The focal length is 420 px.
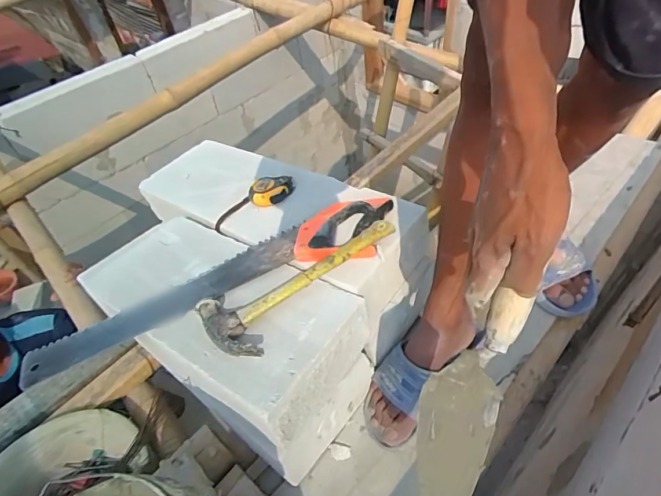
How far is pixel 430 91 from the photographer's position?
2.212 meters

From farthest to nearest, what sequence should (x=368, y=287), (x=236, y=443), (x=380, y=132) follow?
(x=380, y=132), (x=236, y=443), (x=368, y=287)

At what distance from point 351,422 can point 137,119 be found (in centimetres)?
110.6

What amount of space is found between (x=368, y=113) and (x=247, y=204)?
205.6 cm

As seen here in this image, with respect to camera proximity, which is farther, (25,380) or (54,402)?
(54,402)

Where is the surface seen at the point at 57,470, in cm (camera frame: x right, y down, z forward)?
(-47.4, 38.9, 75.7)

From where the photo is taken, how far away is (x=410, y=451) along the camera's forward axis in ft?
1.936

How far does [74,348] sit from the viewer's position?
0.584 meters

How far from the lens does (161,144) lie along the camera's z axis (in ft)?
6.560

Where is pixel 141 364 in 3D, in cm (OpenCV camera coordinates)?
(-35.7, 22.2, 81.5)

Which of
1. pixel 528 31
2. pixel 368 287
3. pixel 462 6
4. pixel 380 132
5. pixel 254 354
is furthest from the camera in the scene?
pixel 462 6

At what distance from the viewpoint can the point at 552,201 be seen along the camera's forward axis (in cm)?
26.0

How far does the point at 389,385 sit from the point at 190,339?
29.2 cm

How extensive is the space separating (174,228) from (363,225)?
1.152ft

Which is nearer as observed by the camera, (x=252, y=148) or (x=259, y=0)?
(x=259, y=0)

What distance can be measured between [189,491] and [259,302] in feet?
0.748

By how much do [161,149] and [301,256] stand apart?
164.6 centimetres

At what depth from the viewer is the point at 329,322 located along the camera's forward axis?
1.785ft

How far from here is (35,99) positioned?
1.576m

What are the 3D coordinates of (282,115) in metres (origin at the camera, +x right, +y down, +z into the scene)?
(-0.266, -0.751, 2.378)

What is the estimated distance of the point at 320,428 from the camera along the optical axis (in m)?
0.581

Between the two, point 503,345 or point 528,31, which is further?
point 503,345

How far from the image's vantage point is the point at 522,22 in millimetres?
256
